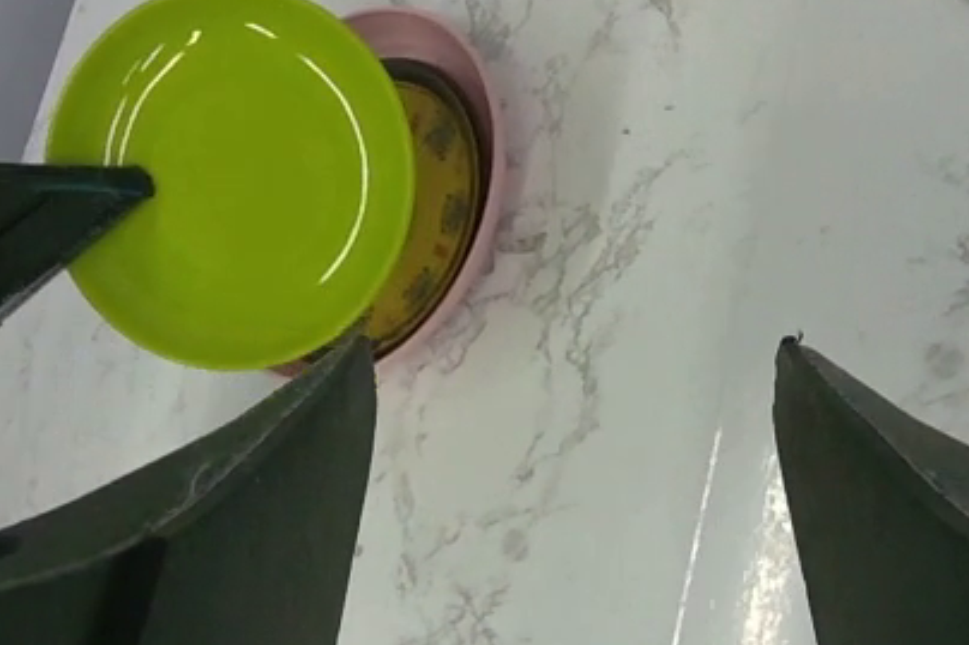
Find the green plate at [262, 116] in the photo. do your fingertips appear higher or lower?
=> The fingertips are lower in the photo.
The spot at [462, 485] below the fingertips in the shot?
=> Yes.
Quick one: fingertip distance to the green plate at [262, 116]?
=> I estimate 27.3 cm.
